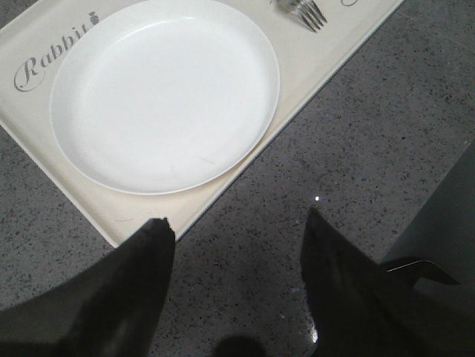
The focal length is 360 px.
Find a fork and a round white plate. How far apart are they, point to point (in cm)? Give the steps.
Fork: pixel (312, 14), depth ≈ 32.6 cm
Round white plate: pixel (165, 93), depth ≈ 30.8 cm
Gap across the image ≈ 14.7 cm
Depth gap = 32.6 − 30.8 = 1.8 cm
Distance = √(gap across the image² + depth gap²) = √(14.7² + 1.8²) = 14.8 cm
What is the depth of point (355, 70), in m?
0.303
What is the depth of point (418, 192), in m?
0.258
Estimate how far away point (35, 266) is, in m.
0.263
